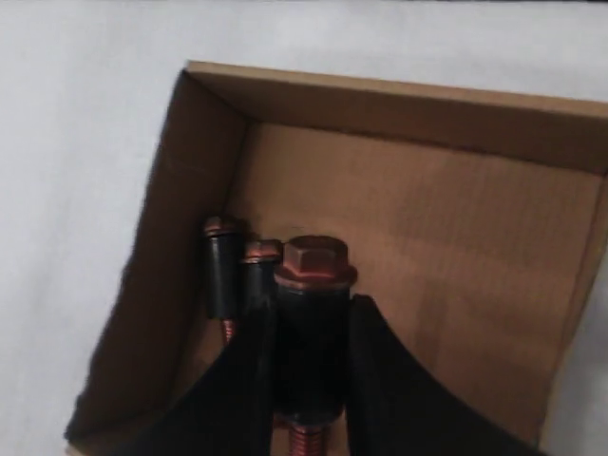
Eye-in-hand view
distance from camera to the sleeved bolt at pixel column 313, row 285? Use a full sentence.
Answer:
The sleeved bolt at pixel column 313, row 285 appears at a camera distance of 100 millimetres.
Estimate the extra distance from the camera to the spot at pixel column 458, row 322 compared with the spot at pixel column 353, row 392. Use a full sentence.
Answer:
The front-to-back separation from the spot at pixel column 353, row 392 back to the spot at pixel column 458, row 322 is 68 millimetres.
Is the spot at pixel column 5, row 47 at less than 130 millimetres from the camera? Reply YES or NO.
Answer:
NO.
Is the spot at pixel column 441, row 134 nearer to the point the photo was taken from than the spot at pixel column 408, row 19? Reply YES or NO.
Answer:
YES.
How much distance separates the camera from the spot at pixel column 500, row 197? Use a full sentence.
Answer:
Measured from the camera, the spot at pixel column 500, row 197 is 164 millimetres away.
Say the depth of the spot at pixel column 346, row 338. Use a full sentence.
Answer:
The distance from the camera to the spot at pixel column 346, row 338 comes out to 106 millimetres.
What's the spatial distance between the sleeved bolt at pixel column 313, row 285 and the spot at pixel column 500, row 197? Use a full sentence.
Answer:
The Euclidean distance from the sleeved bolt at pixel column 313, row 285 to the spot at pixel column 500, row 197 measures 94 millimetres.
